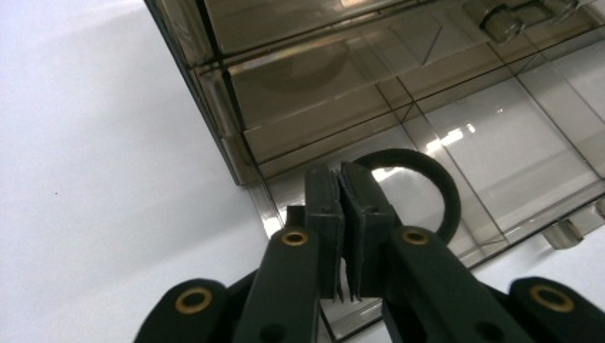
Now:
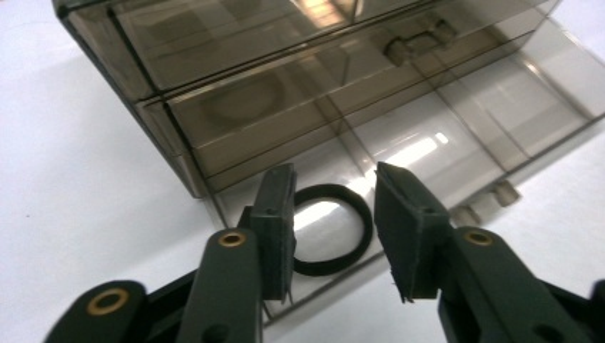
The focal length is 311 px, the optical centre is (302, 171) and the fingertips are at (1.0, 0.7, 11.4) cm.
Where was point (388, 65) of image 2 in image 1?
[482, 39]
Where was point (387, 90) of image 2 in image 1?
[456, 74]
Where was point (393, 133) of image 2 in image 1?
[464, 124]
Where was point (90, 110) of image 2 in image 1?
[124, 80]
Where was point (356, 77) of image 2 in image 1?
[439, 54]
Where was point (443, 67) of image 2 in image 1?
[532, 49]
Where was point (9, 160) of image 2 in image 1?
[38, 131]
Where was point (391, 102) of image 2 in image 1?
[466, 88]
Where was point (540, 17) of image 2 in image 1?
out of view
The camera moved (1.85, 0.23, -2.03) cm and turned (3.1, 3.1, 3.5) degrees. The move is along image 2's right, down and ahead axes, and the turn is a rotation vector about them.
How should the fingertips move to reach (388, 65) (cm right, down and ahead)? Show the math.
Same point in image 1: (482, 39)
Lens distortion: small
With the camera's turn undone = (482, 39) rotated by (-3.1, -3.1, -3.5) degrees = (449, 52)
Parallax in x = 449 − 388 = 61 px
Pixels from centre = 449 − 302 = 147 px
Depth = (focal length × move right − pixels from centre × move ahead) ÷ parallax = (311 × 1.85 − 147 × (-2.03)) ÷ 61 = (575.35 − (-298.41)) ÷ 61 = 873.76 ÷ 61 = 14.3 cm
Right of the camera = (x − centre x) × depth ÷ focal length = (388 − 302) × 14.3 ÷ 311 = 4.0 cm
Down from the camera = (y − centre y) × depth ÷ focal length = (65 − 171) × 14.3 ÷ 311 = -4.9 cm
Offset = (right, down, depth) − fingertips = (4.0, -4.9, 14.3) − (1.0, 0.7, 11.4) = (3.0, -5.6, 2.9) cm
Between the fingers? no
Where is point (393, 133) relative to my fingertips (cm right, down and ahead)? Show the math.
Same point in image 1: (464, 124)
Lens distortion: small
With the camera's turn undone = (464, 124) rotated by (-3.1, -3.1, -3.5) degrees = (440, 133)
Parallax in x = 440 − 393 = 47 px
Pixels from centre = 440 − 302 = 138 px
Depth = (focal length × move right − pixels from centre × move ahead) ÷ parallax = (311 × 1.85 − 138 × (-2.03)) ÷ 47 = (575.35 − (-280.14)) ÷ 47 = 855.49 ÷ 47 = 18.2 cm
Right of the camera = (x − centre x) × depth ÷ focal length = (393 − 302) × 18.2 ÷ 311 = 5.3 cm
Down from the camera = (y − centre y) × depth ÷ focal length = (133 − 171) × 18.2 ÷ 311 = -2.2 cm
Offset = (right, down, depth) − fingertips = (5.3, -2.2, 18.2) − (1.0, 0.7, 11.4) = (4.3, -2.9, 6.8) cm
Between the fingers? no
